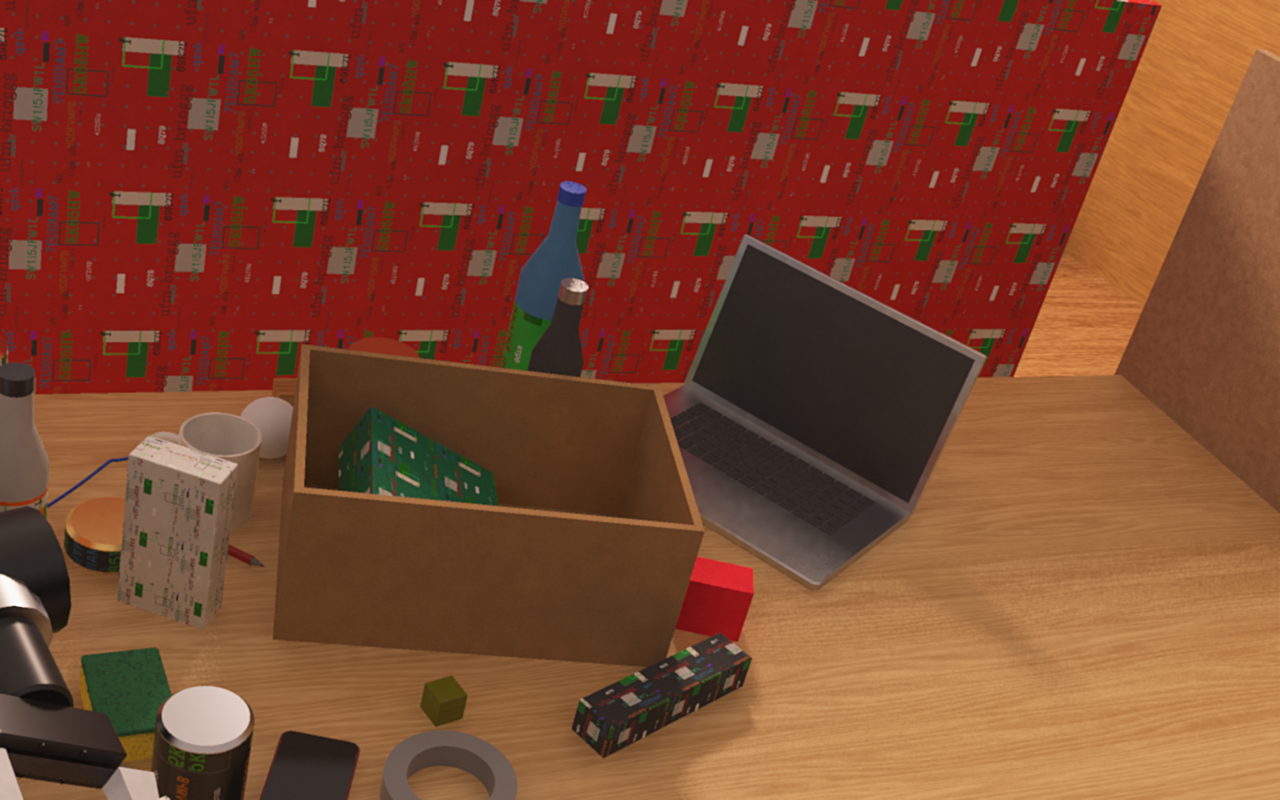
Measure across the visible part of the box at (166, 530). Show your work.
Real size: about 9.5 cm
Edges: (123, 526), (228, 538)
Apparent size = sqrt((228 - 123)^2 + (538 - 526)^2) = 106 px
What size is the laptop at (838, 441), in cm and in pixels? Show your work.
Real size: about 34.2 cm
Edges: (691, 367), (926, 486)
Apparent size = sqrt((926 - 691)^2 + (486 - 367)^2) = 263 px
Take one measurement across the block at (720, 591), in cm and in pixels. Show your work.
Real size: about 7.7 cm
Edges: (707, 635), (729, 563)
Apparent size = sqrt((729 - 707)^2 + (635 - 563)^2) = 75 px
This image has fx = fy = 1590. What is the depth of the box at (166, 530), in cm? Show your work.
Distance from the camera = focal length * real size / apparent size = 1590 * 9.5 / 106 = 142.5 cm
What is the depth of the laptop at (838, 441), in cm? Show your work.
Distance from the camera = focal length * real size / apparent size = 1590 * 34.2 / 263 = 206.8 cm
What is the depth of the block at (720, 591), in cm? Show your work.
Distance from the camera = focal length * real size / apparent size = 1590 * 7.7 / 75 = 163.2 cm
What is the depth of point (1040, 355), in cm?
434.9
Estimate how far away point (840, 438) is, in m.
1.954
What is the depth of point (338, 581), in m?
1.463
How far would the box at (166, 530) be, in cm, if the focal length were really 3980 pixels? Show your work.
Distance from the camera = focal length * real size / apparent size = 3980 * 9.5 / 106 = 356.7 cm
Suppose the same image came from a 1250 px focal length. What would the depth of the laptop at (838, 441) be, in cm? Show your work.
Distance from the camera = focal length * real size / apparent size = 1250 * 34.2 / 263 = 162.5 cm
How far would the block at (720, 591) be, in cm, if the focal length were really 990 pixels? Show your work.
Distance from the camera = focal length * real size / apparent size = 990 * 7.7 / 75 = 101.6 cm
